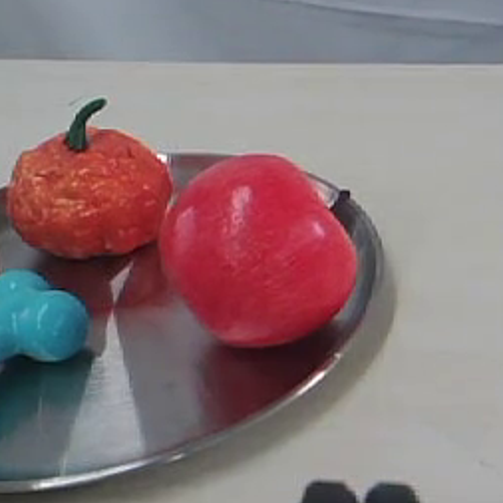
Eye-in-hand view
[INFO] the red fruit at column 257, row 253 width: 71 millimeters
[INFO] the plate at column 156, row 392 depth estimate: 407 millimeters
